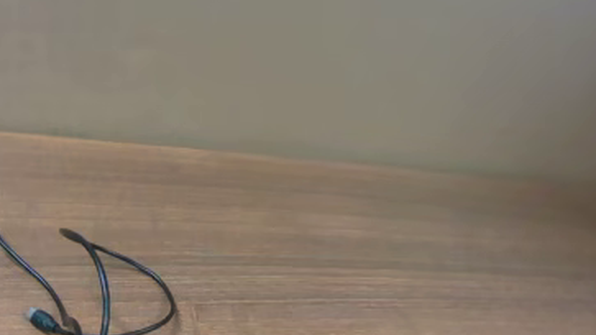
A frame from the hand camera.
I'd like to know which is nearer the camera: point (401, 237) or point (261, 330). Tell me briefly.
Point (261, 330).

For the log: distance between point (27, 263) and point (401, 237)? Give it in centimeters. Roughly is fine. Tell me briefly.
Roughly 35 centimetres.

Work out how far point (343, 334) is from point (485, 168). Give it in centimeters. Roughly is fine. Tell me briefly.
Best guess: 47 centimetres.

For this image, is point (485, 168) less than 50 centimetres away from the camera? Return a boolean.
false

